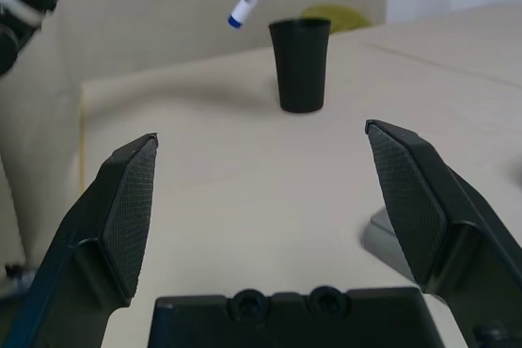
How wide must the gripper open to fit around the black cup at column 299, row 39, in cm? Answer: around 6.7 cm
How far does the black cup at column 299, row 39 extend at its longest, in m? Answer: around 0.132 m
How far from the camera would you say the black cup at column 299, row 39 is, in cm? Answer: around 47.7 cm
